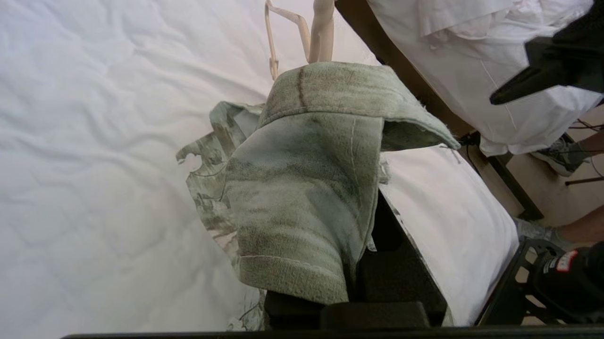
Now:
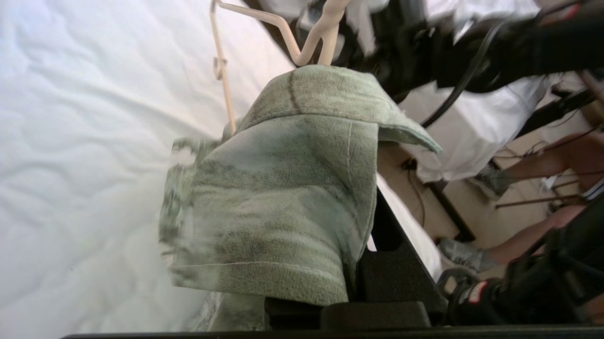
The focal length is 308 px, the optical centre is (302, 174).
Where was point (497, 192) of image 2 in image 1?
[568, 167]
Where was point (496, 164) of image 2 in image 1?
[567, 137]
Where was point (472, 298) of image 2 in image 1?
[559, 267]
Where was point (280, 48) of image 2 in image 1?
[348, 20]
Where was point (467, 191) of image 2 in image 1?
[532, 167]
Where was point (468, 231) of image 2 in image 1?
[535, 209]
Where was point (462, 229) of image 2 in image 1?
[527, 206]
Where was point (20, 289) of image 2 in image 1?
[148, 241]
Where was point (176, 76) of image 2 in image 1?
[255, 52]
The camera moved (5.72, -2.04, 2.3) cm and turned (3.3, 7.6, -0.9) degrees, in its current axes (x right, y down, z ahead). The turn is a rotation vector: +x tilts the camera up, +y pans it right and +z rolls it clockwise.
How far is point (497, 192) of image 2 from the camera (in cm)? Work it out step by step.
In image 1: (568, 167)
Lens distortion: small
With the camera's turn undone = (568, 167) rotated by (-3.3, -7.6, 0.9) degrees = (504, 188)
Shift in x = 504 - 497 = 7 px, too small to triangulate
Estimated depth ~ 167.6 cm
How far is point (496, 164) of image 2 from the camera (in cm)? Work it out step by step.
In image 1: (567, 137)
Lens distortion: small
With the camera's turn undone = (567, 137) rotated by (-3.3, -7.6, 0.9) degrees = (502, 161)
Shift in x = 502 - 496 = 6 px, too small to triangulate
Estimated depth ~ 173.3 cm
